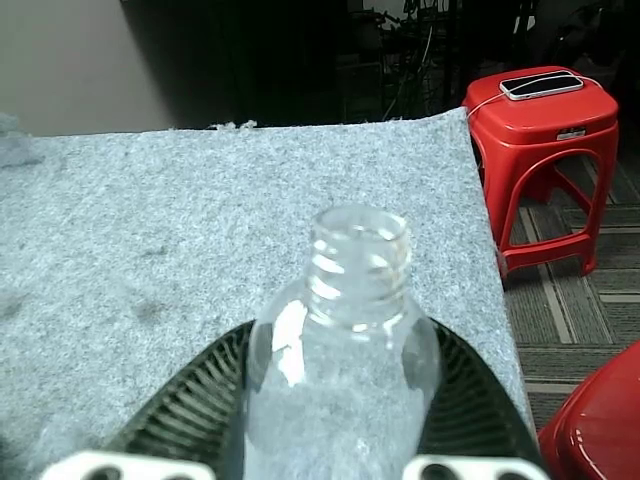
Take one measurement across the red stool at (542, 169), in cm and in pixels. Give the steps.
Physical span: about 48.5 cm
Edges: (538, 67), (547, 262)
Apparent span = sqrt((547 - 538)^2 + (262 - 67)^2) = 195 px
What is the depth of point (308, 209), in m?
0.314
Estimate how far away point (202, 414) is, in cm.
9.0
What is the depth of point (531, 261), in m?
1.163
